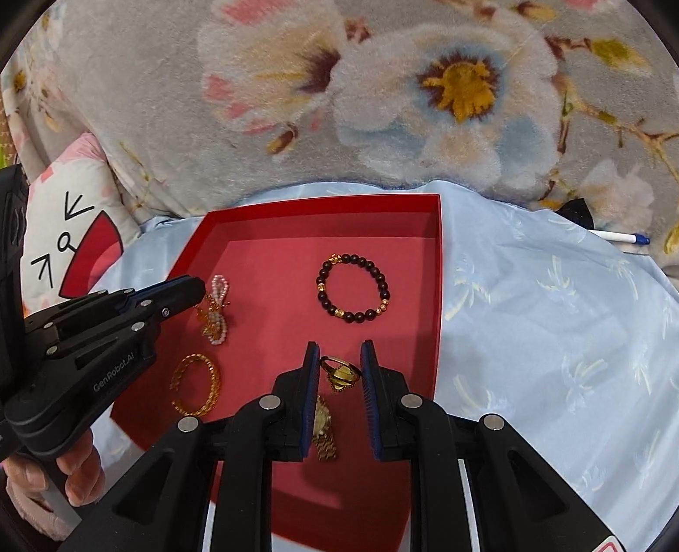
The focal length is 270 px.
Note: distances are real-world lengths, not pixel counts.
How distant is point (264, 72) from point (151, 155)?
0.253m

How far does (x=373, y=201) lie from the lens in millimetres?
212

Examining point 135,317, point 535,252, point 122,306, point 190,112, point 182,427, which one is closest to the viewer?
point 182,427

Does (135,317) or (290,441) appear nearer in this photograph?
(290,441)

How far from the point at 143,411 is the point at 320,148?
33.0 centimetres

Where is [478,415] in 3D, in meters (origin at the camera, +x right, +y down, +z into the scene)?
(0.093, 0.092, 0.145)

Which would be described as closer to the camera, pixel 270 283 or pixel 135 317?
pixel 135 317

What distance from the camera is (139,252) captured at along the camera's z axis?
0.372 m

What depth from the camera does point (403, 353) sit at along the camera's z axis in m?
0.179

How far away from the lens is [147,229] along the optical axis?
0.452 meters

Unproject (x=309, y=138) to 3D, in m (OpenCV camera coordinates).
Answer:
(-0.033, -0.149, 0.266)

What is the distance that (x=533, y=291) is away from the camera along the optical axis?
0.175 m

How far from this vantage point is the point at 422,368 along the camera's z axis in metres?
0.168

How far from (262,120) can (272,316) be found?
20.8 centimetres

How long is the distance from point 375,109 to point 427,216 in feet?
0.372

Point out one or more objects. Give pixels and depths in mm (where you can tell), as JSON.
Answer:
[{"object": "pen", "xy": [623, 238]}, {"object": "gold watch", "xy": [324, 427], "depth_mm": 152}, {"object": "gold ring", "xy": [339, 373]}, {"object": "dark bead bracelet", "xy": [355, 288]}, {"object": "gold bangle", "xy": [196, 384]}, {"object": "red tray", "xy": [437, 270], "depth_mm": 167}]

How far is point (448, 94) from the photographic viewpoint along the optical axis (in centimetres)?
17.7

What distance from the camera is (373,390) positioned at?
84 mm
